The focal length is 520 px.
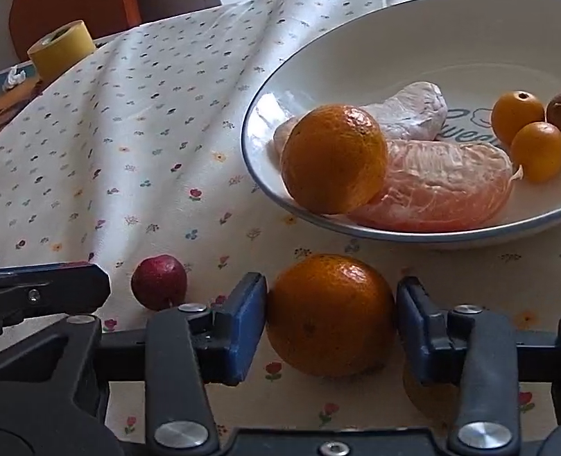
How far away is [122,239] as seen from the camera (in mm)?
273

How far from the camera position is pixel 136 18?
1.019 meters

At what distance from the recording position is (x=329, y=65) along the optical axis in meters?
0.285

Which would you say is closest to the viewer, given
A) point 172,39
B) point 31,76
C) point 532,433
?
point 532,433

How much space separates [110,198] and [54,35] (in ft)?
1.288

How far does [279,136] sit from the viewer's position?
24.3 cm

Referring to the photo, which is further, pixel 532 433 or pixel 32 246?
pixel 32 246

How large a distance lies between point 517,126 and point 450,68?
0.280 feet

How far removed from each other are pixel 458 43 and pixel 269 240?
161 millimetres

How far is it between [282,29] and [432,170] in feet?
0.843

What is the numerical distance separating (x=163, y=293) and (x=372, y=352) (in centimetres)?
11.2

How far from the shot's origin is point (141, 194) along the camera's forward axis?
0.304 meters

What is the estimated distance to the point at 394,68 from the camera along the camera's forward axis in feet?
0.935

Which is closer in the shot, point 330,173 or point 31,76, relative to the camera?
point 330,173

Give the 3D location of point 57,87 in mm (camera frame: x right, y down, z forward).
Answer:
(-239, -140, 496)

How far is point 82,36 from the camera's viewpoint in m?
0.549

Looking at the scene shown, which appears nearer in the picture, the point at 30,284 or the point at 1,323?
the point at 1,323

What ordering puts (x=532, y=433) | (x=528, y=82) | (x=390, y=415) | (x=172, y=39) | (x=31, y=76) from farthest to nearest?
(x=31, y=76)
(x=172, y=39)
(x=528, y=82)
(x=390, y=415)
(x=532, y=433)

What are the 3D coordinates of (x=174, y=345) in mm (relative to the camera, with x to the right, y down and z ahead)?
(-18, 20, 86)

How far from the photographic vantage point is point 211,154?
300mm

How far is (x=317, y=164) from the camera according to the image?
0.569 feet

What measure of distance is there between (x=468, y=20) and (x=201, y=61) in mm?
242

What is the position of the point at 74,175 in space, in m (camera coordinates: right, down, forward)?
(-0.149, -0.034, 0.351)
